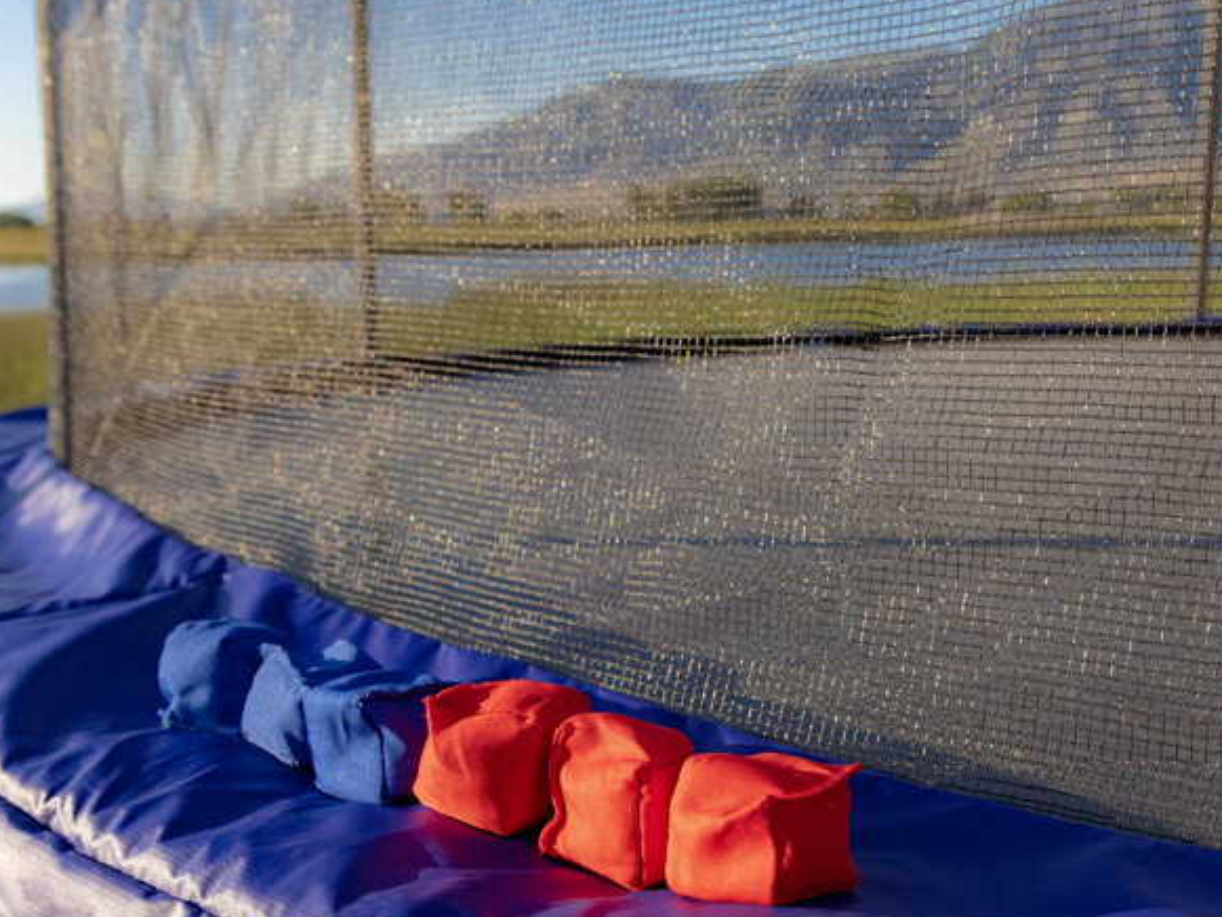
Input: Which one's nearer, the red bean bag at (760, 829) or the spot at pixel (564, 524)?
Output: red bean bag at (760, 829)
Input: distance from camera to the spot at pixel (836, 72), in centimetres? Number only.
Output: 100.1
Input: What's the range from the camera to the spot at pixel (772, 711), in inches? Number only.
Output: 38.9
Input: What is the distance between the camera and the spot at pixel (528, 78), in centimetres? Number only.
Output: 109.8
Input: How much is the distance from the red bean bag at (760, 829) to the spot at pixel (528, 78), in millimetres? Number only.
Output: 488
